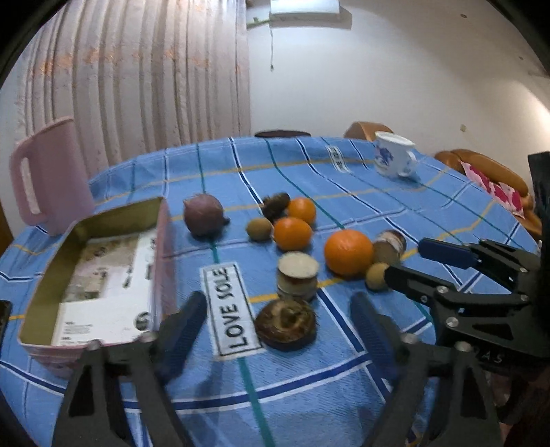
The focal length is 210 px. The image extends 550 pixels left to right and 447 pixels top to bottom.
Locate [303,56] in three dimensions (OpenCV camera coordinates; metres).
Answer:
(0.317, -2.169, 1.836)

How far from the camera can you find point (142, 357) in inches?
2.24

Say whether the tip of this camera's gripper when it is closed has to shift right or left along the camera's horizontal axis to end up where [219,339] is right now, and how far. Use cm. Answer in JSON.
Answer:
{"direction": "left", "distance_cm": 4.1}

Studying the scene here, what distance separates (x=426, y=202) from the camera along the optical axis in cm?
33.6

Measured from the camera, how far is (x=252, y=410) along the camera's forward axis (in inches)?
3.72

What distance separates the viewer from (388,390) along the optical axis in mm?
97

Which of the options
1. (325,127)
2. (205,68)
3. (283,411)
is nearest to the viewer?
(283,411)

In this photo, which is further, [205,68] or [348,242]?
[205,68]

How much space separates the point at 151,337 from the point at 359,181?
430 millimetres

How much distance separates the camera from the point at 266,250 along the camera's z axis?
0.728ft

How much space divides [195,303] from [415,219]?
31.2 centimetres

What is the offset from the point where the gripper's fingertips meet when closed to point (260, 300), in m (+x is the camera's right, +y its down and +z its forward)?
(-0.013, 0.017, 0.038)

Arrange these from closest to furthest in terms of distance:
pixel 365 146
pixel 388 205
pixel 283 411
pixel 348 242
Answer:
pixel 283 411, pixel 348 242, pixel 388 205, pixel 365 146

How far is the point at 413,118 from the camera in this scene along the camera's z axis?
6.333ft

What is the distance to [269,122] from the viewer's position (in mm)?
2415

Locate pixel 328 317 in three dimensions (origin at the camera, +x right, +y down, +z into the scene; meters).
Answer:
(0.040, 0.062, 0.152)

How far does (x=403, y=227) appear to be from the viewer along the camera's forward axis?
10.08 inches

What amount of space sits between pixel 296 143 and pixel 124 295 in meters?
0.45

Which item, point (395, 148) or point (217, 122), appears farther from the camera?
point (217, 122)

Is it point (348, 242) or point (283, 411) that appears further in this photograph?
point (348, 242)

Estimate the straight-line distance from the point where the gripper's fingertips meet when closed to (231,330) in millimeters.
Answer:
50

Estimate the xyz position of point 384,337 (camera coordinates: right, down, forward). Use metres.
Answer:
(0.045, 0.042, 0.073)

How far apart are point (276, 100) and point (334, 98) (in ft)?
2.34

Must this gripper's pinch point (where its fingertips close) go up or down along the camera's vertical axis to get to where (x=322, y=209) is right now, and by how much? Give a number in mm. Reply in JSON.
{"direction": "up", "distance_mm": 73}

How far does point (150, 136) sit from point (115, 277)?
4.270 ft

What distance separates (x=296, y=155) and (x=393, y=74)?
254.9 cm

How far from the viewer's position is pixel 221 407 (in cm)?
9.4
